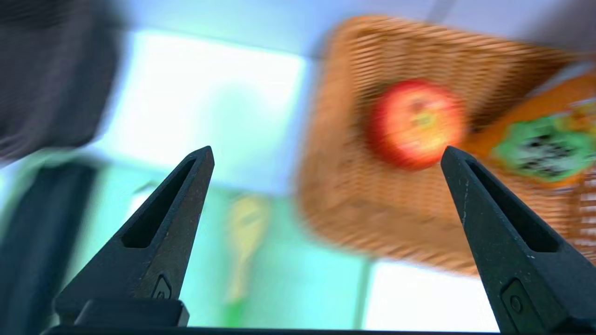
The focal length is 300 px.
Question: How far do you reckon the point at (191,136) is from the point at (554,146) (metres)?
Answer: 0.343 m

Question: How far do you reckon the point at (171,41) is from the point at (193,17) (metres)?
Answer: 0.054 m

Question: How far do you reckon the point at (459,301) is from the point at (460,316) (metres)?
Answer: 0.014 m

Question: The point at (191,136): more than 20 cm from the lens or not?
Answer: yes

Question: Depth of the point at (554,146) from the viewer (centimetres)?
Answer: 23.6 cm

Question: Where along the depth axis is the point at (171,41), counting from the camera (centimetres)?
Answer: 37.9 cm

